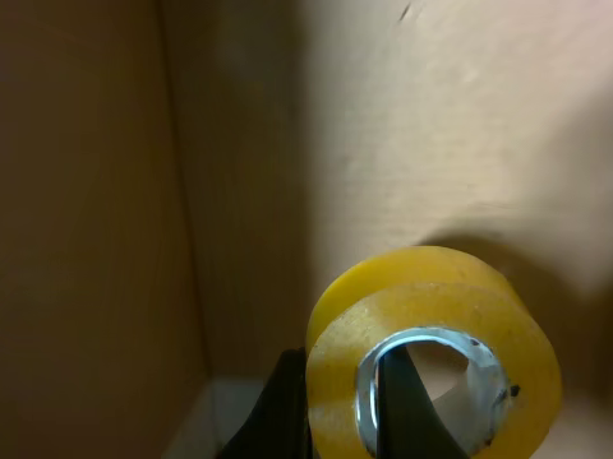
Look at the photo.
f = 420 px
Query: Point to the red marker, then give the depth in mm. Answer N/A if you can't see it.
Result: N/A
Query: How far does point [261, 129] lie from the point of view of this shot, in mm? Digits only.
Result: 119
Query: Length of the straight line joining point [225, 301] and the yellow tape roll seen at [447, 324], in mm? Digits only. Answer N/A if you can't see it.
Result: 80
